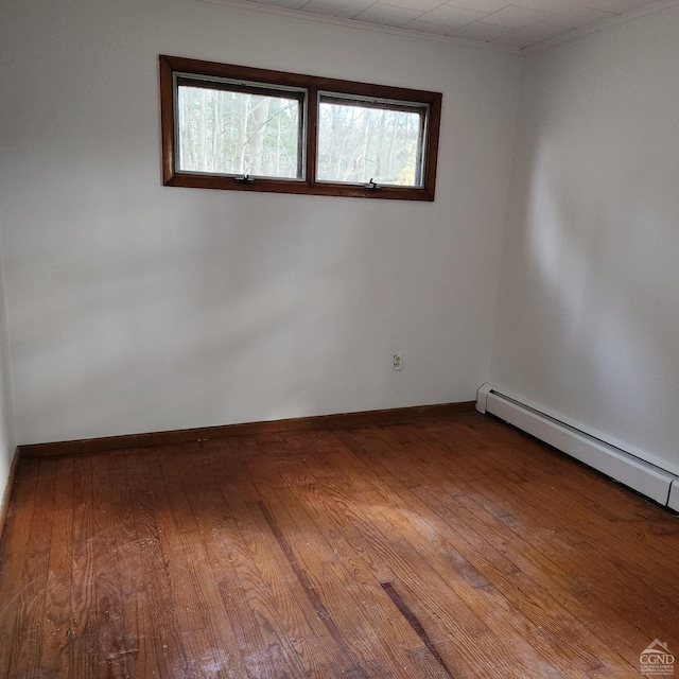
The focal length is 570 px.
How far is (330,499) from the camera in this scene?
268 cm

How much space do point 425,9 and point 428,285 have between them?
1.55 m

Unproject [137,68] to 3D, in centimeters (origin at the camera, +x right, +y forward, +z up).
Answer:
(-99, 282, 133)

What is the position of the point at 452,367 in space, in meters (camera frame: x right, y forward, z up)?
(0.77, 3.88, -0.19)

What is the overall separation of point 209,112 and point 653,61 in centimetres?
221

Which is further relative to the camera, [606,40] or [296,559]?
[606,40]

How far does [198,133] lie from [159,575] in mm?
2173

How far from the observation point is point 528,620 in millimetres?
1896

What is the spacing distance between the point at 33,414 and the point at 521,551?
244 centimetres

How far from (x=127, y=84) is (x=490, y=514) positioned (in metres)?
2.68

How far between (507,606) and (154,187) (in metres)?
2.50

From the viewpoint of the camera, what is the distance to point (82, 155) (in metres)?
2.80

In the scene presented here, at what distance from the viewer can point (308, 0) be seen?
9.41 ft

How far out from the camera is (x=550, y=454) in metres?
3.30

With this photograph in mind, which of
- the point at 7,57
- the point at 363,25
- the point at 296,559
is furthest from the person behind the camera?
the point at 363,25

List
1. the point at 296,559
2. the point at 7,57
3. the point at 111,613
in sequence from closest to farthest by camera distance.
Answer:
the point at 111,613, the point at 296,559, the point at 7,57

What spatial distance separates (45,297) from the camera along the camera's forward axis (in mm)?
2861

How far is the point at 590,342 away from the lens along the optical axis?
10.4 ft

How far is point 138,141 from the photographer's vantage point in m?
2.89

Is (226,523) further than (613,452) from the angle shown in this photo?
No

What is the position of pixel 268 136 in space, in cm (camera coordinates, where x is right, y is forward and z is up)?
(-39, 317, 113)

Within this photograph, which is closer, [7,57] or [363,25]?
[7,57]

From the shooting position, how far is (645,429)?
2.87 m
